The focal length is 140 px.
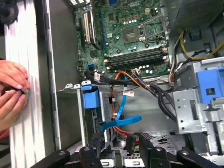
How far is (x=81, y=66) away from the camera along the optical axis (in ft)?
1.308

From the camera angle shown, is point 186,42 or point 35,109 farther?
point 35,109

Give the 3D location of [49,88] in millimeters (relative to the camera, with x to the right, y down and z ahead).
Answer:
(-109, 5, 244)

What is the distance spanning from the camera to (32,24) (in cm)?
48.6

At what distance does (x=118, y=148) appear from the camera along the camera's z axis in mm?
264

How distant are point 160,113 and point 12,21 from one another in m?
0.599

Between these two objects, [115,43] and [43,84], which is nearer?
[43,84]

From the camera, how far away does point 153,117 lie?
0.363 m

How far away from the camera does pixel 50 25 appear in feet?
0.856

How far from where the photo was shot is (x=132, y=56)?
1.188 feet

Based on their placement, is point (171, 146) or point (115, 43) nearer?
point (171, 146)

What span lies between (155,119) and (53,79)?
26.6cm

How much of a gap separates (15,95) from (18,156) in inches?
8.31

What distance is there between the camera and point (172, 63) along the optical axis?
1.105 feet

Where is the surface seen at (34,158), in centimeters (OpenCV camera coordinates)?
(-24.6, 23.3, 44.0)

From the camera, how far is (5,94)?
1.335 feet

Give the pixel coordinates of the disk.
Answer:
[102,120]

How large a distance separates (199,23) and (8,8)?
0.621 m
